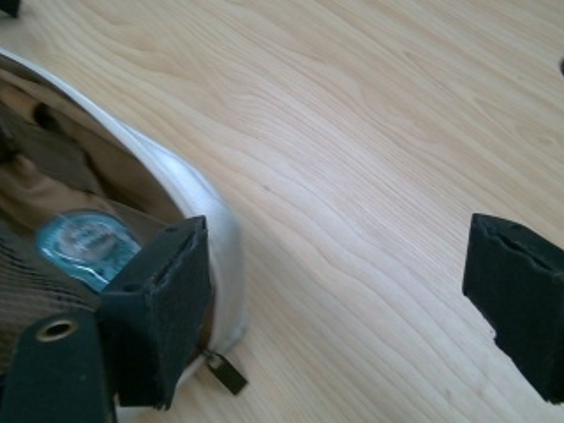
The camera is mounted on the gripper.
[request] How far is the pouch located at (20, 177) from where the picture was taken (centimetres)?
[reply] I'd estimate 27.1 cm.
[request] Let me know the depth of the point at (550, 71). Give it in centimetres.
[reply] It's about 31.4 cm away.
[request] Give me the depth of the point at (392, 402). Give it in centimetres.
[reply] About 19.9 cm.
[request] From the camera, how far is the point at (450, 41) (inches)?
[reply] Estimated at 13.3 in.
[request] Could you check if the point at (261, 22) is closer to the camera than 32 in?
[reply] Yes.
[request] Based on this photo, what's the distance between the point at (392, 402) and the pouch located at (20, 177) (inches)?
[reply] Straight line: 10.9 in.
